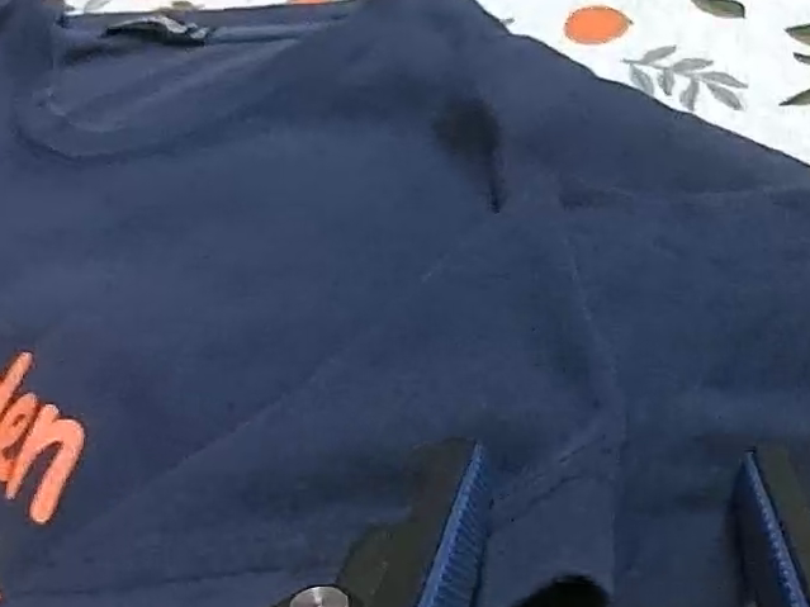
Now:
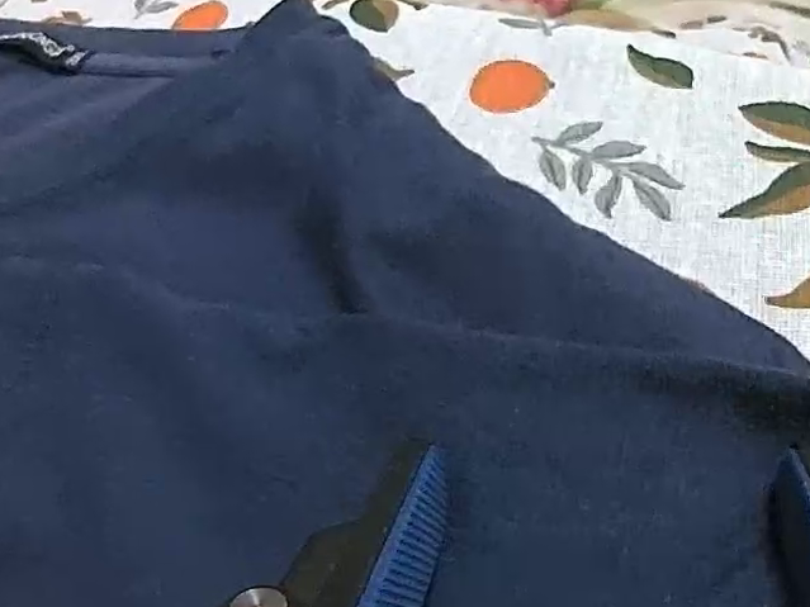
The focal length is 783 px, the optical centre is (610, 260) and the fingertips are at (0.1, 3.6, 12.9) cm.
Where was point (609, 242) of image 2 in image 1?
[700, 121]
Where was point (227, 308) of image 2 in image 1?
[375, 201]
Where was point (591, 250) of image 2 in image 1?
[686, 126]
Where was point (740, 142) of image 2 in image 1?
[789, 53]
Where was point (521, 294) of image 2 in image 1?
[633, 154]
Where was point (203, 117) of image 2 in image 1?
[340, 59]
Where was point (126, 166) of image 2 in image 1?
[268, 104]
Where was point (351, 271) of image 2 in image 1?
[492, 153]
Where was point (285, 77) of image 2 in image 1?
[412, 23]
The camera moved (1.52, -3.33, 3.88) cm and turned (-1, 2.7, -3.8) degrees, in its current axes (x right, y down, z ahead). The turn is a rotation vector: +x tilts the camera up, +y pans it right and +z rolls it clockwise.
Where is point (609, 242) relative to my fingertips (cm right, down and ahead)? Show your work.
In image 1: (700, 121)
Lens distortion: small
Corrected for the turn = (700, 121) rotated by (1, -2.7, 3.8) degrees = (672, 113)
Disparity in y = 113 - 242 = -129 px
Pixels from centre = 113 - 260 = -147 px
Depth = (focal length × move down - pixels from centre × move ahead) / disparity = (783 × (-3.33) - (-147) × 3.88) / (-129) = (-2607.39 - (-570.36)) / (-129) = -2037.03 / (-129) = 15.8 cm
Right of the camera = (x - centre x) × depth / focal length = (609 - 610) × 15.8 / 783 = 0.0 cm
Down from the camera = (y - centre y) × depth / focal length = (242 - 260) × 15.8 / 783 = -0.4 cm
Offset = (right, down, depth) - fingertips = (0.0, -0.4, 15.8) - (0.1, 3.6, 12.9) = (-0.1, -4.0, 2.9) cm
Would the fingertips close on that exact spot? no
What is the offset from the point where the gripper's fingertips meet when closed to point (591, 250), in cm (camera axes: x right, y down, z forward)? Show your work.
In image 1: (686, 126)
Lens distortion: small
Corrected for the turn = (686, 126) rotated by (1, -2.7, 3.8) degrees = (658, 117)
Disparity in y = 117 - 250 = -133 px
Pixels from centre = 117 - 260 = -143 px
Depth = (focal length × move down - pixels from centre × move ahead) / disparity = (783 × (-3.33) - (-143) × 3.88) / (-133) = (-2607.39 - (-554.84)) / (-133) = -2052.55 / (-133) = 15.4 cm
Right of the camera = (x - centre x) × depth / focal length = (591 - 610) × 15.4 / 783 = -0.4 cm
Down from the camera = (y - centre y) × depth / focal length = (250 - 260) × 15.4 / 783 = -0.2 cm
Offset = (right, down, depth) - fingertips = (-0.4, -0.2, 15.4) - (0.1, 3.6, 12.9) = (-0.5, -3.8, 2.5) cm
Would the fingertips close on that exact spot? no
